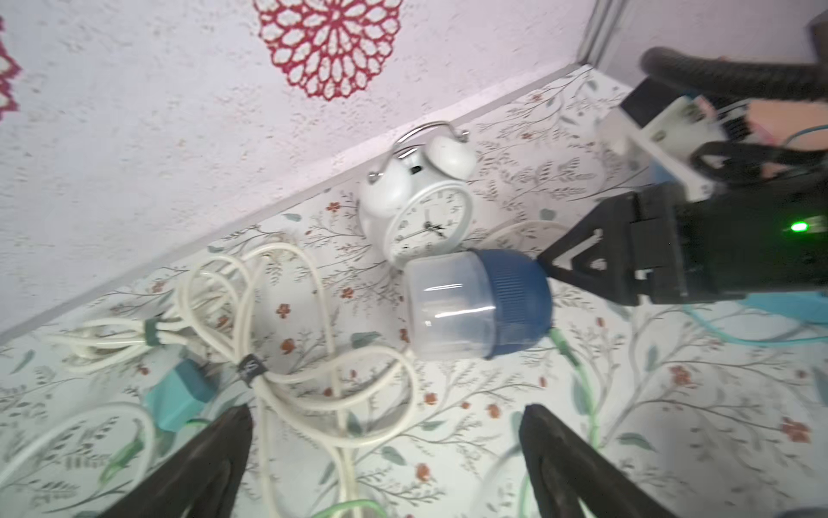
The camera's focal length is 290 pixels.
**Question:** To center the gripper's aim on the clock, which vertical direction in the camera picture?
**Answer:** up

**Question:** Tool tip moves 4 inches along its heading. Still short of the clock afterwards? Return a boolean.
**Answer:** True

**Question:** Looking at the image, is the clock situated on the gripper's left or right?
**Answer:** right

